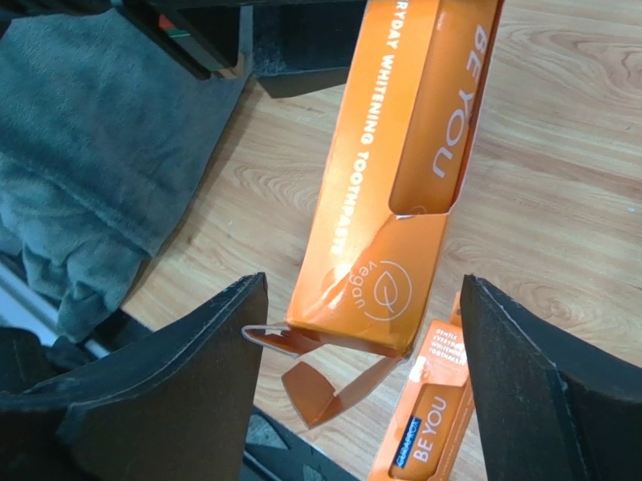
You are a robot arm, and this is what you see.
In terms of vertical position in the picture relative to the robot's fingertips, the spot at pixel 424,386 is further down.
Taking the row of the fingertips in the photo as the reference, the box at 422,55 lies above it.
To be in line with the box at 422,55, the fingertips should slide 14mm to the right.
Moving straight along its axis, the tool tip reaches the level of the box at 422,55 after 29mm.
